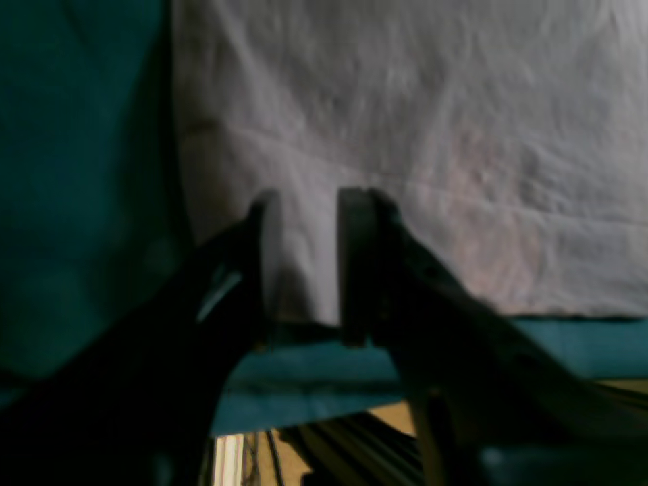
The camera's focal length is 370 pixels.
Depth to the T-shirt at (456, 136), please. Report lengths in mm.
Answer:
217 mm
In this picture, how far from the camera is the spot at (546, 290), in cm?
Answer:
23.2 cm
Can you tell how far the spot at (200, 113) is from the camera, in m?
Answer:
0.158 m
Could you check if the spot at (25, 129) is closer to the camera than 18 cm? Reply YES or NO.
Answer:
YES
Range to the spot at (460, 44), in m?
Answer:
0.227 m
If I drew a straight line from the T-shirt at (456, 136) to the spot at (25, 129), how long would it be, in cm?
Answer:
20.7 cm
